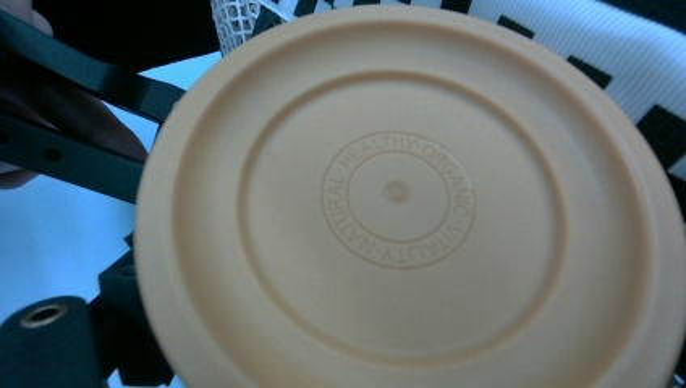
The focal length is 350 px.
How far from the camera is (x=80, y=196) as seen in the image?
11.68 inches

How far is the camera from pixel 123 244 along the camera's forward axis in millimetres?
272

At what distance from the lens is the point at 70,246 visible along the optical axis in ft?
0.88

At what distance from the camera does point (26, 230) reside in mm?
274

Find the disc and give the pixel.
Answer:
[397, 194]

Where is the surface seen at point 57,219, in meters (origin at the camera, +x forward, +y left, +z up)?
(0.282, 0.231, -0.021)

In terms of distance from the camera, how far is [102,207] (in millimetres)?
292

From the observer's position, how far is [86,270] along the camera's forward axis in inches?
10.16

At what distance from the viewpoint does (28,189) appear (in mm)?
296

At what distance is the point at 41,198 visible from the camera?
0.961ft

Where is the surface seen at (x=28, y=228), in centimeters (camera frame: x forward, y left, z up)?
(27.6, 24.8, -2.8)
